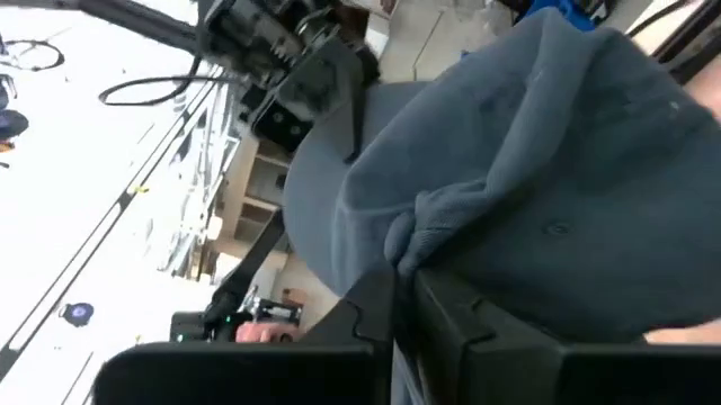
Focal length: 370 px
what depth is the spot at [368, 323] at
I'd estimate 2.5 inches.
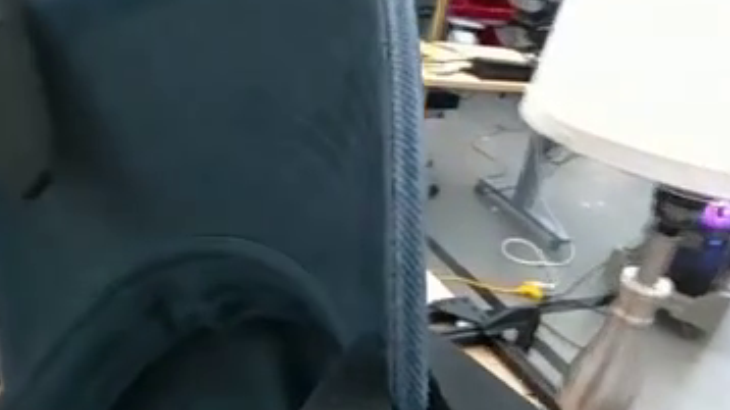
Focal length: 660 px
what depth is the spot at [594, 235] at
I'd estimate 126.0 inches.
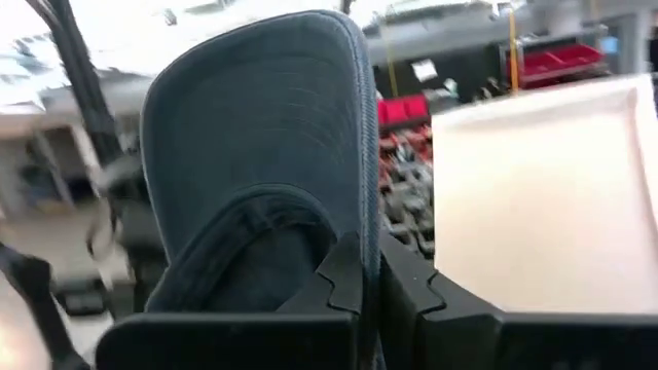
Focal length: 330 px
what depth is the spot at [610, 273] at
I'd estimate 11.5 inches.
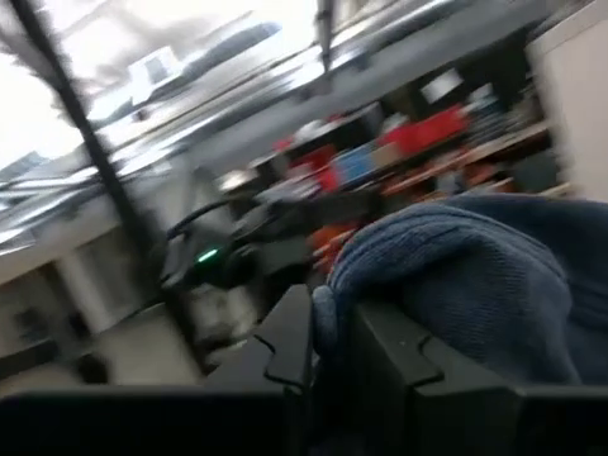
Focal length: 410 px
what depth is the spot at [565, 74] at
I'd estimate 13.9 inches.
